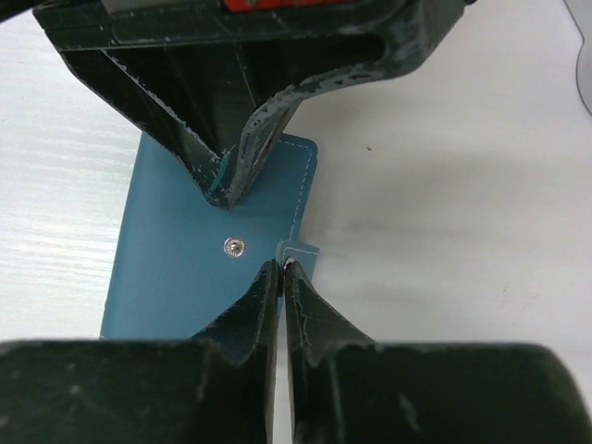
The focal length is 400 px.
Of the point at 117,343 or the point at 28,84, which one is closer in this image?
the point at 117,343

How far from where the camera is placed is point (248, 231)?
0.171 m

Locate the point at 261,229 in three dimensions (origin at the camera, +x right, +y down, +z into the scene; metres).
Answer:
(-0.015, 0.003, 0.171)

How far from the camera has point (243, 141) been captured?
4.05 inches

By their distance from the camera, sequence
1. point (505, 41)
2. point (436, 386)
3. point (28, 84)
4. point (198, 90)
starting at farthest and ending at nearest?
1. point (505, 41)
2. point (28, 84)
3. point (198, 90)
4. point (436, 386)

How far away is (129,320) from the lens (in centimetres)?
17.1

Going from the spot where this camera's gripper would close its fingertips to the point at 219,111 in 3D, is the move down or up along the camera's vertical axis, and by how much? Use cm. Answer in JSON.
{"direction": "up", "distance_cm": 4.8}

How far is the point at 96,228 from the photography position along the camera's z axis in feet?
0.589

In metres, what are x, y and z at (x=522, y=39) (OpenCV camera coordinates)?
(0.109, -0.088, 0.194)

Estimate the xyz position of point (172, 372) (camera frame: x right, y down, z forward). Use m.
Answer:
(-0.010, 0.012, 0.032)

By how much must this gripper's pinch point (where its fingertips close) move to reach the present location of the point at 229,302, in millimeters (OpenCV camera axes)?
(-23, 17, 20)

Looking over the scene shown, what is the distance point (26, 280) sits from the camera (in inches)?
6.99

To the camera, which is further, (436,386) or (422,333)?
(422,333)

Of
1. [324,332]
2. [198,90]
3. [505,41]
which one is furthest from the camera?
[505,41]

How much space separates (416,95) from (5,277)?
20.8 cm

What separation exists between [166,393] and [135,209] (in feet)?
0.505

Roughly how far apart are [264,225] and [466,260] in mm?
104

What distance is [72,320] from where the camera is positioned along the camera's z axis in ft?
0.594

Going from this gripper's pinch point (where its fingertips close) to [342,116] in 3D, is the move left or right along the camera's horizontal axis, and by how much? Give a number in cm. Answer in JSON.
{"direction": "right", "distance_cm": 2.7}

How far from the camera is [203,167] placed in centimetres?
14.2

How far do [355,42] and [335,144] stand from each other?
0.418ft

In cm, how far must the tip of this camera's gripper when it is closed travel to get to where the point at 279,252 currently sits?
1.9

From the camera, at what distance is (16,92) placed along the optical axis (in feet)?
0.562

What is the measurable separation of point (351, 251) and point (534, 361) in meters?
0.160

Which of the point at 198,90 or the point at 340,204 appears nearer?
the point at 198,90

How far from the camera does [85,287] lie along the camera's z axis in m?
0.181
